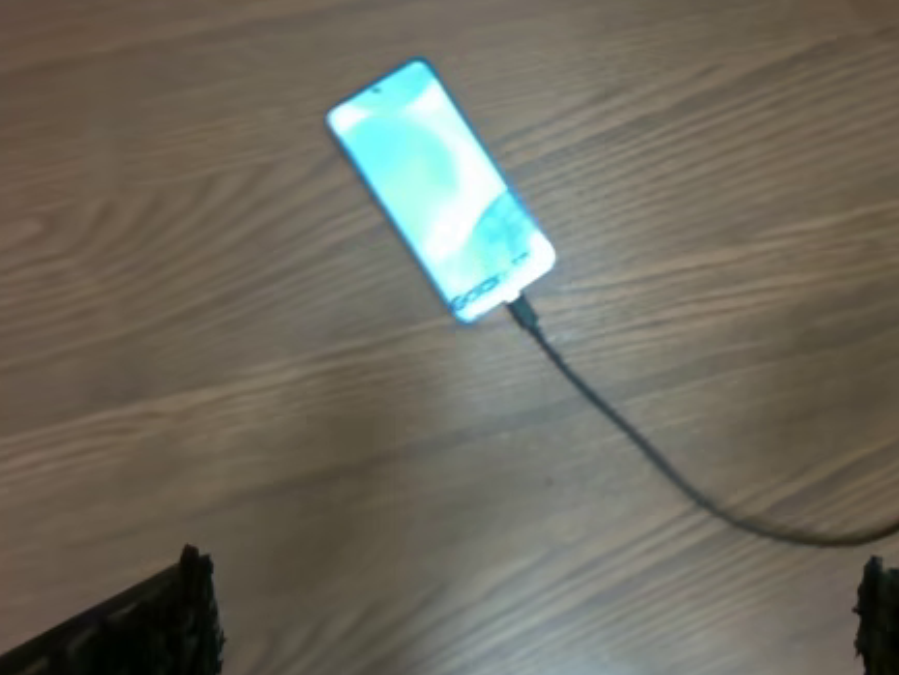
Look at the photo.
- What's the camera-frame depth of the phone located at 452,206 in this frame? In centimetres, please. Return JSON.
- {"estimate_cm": 42.6}
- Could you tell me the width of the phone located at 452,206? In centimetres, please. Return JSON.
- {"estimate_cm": 7.2}
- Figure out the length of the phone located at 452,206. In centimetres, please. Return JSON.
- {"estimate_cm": 15.9}
